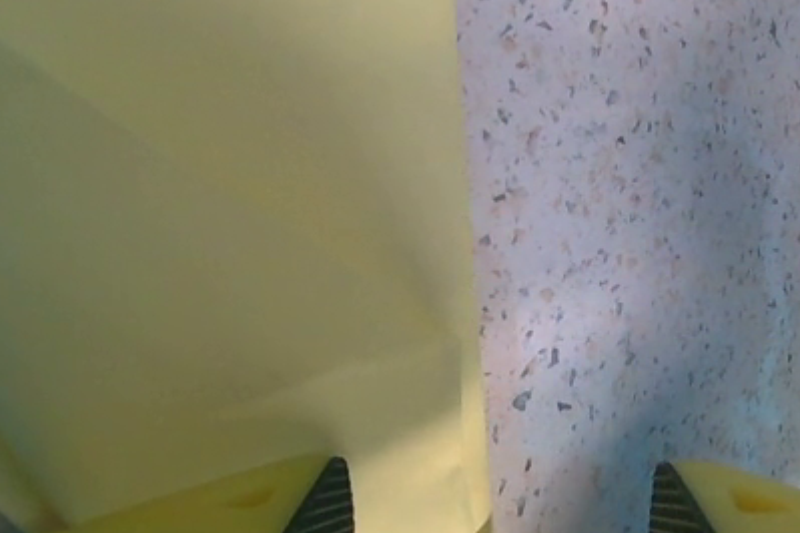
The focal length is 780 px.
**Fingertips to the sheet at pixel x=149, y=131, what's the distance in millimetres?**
about 57 mm

